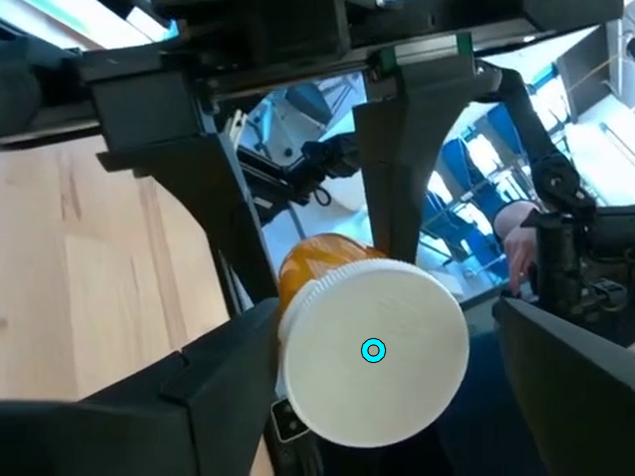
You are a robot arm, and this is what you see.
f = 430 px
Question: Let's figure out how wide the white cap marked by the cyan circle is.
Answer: 43 mm

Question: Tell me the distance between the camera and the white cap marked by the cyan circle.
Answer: 95 mm

